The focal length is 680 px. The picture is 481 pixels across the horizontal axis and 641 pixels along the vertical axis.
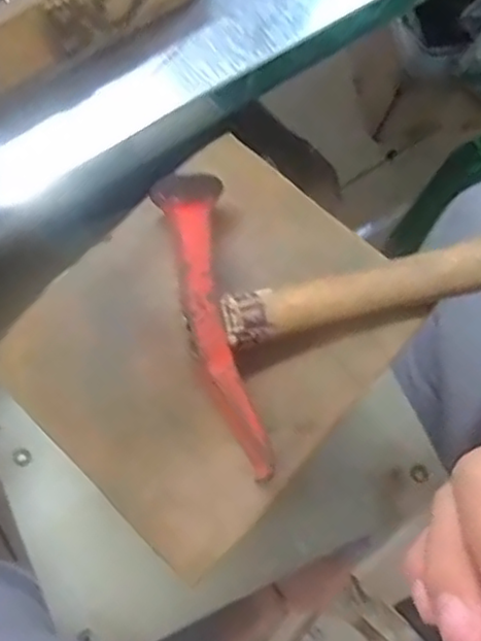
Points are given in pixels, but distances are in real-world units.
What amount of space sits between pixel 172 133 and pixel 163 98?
3.1 cm

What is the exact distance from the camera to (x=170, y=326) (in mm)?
339

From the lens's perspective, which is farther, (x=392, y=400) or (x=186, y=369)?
(x=392, y=400)

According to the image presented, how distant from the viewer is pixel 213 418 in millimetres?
331

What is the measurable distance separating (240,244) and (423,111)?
41.86 inches

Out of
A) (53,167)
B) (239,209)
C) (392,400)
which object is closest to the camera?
(239,209)

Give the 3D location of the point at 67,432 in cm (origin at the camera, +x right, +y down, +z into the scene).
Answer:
(-8.3, 5.4, 32.2)

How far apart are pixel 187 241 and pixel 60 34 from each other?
0.536ft

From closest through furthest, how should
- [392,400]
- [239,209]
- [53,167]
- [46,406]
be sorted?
[46,406], [239,209], [53,167], [392,400]

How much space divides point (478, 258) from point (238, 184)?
0.128m

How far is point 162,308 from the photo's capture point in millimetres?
342

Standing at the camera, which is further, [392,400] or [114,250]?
[392,400]

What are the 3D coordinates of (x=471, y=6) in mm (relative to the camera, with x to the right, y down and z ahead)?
(378, -517, 1146)

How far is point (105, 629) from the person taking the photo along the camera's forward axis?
1.447ft

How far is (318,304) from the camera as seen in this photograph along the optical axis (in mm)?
335

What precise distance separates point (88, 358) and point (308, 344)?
0.358 ft

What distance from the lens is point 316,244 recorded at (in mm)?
363

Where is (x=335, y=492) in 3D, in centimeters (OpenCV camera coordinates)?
(6.5, 11.9, 48.2)

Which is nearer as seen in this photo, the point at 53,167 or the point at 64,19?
the point at 64,19

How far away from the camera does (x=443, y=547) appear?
0.177 metres

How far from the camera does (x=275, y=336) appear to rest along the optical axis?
32.8 cm

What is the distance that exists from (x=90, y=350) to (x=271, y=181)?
0.438 ft

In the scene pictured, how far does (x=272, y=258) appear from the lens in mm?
360
